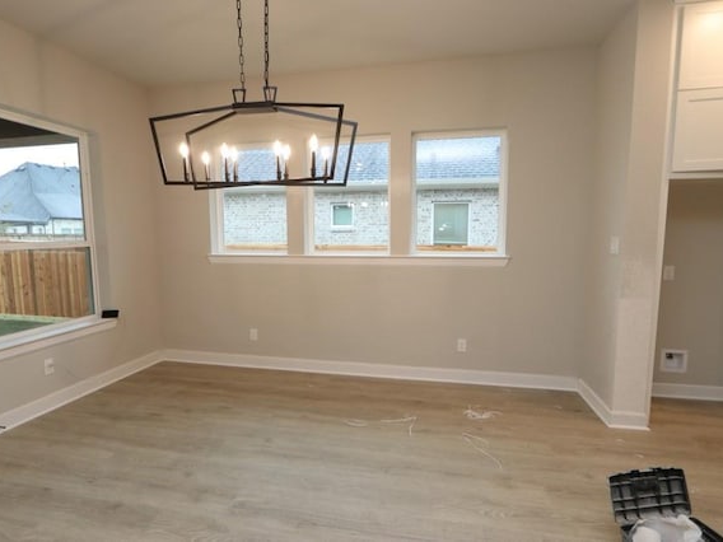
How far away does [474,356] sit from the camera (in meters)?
3.59

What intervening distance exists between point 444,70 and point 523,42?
0.64 metres

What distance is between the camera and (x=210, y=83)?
3.86 metres

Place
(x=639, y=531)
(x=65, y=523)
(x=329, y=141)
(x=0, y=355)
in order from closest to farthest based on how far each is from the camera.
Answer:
1. (x=639, y=531)
2. (x=65, y=523)
3. (x=0, y=355)
4. (x=329, y=141)

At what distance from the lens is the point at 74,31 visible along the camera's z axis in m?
2.90

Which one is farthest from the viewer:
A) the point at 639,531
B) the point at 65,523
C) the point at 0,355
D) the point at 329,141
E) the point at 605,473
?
the point at 329,141

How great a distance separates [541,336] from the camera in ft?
11.3

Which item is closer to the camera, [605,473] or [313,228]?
[605,473]

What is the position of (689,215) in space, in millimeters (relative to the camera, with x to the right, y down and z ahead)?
(2585, -436, 3071)

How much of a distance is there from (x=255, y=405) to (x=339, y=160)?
2.34m

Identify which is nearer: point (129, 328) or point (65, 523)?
point (65, 523)

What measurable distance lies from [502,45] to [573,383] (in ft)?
9.57

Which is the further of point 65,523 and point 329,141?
point 329,141

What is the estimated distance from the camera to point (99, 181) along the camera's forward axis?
140 inches

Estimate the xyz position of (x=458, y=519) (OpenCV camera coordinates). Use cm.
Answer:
(47, 121, 189)

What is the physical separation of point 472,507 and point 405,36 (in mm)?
3182

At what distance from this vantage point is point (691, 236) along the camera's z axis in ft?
10.1

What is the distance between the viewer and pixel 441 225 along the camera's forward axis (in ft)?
12.0

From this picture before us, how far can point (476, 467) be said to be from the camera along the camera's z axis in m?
2.31

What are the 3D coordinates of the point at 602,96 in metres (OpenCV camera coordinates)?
(1.88, -1.36, 3.04)

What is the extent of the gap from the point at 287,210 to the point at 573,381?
3.07m

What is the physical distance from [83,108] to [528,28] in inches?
145

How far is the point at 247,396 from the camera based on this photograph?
11.0 feet
